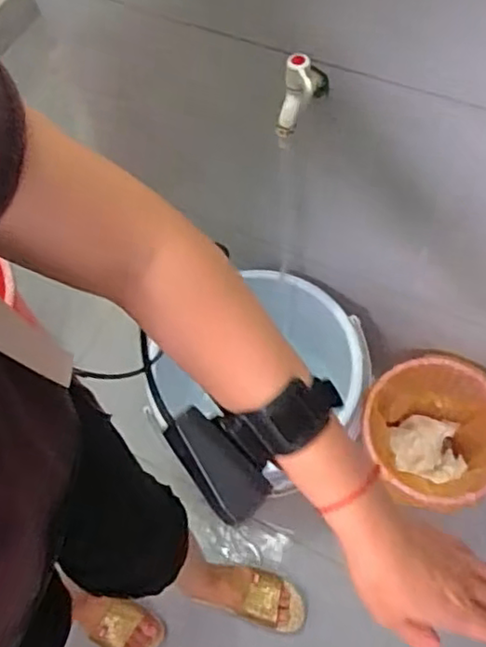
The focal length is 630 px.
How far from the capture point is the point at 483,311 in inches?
37.24

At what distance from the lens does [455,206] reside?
2.570 feet

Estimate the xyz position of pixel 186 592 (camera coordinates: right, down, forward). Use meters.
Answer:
(-0.099, 0.472, 1.107)

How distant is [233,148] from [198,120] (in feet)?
0.188

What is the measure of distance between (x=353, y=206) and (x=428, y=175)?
0.138 metres

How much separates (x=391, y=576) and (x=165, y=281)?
228 mm

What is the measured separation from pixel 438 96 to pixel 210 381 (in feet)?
1.465

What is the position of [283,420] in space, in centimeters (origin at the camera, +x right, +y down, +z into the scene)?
(2.3, 5.4, 35.4)

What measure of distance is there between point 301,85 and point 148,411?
0.564 m

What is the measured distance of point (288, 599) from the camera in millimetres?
1116

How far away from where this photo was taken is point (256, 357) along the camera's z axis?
1.194ft

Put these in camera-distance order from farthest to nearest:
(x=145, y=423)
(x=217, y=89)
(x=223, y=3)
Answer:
(x=145, y=423), (x=217, y=89), (x=223, y=3)

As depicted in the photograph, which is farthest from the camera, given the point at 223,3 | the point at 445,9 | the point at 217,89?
the point at 217,89

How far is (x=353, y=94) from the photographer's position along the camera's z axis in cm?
69.4

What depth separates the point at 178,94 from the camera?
807 mm

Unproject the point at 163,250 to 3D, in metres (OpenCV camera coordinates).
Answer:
(-0.040, -0.037, 0.318)

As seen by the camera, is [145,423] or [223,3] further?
[145,423]

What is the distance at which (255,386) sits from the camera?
36.7cm

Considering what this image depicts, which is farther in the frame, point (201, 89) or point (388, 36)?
point (201, 89)

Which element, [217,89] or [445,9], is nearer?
[445,9]

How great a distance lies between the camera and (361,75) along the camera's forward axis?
2.214 ft

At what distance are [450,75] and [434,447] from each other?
2.293 feet

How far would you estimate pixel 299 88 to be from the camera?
0.663 m
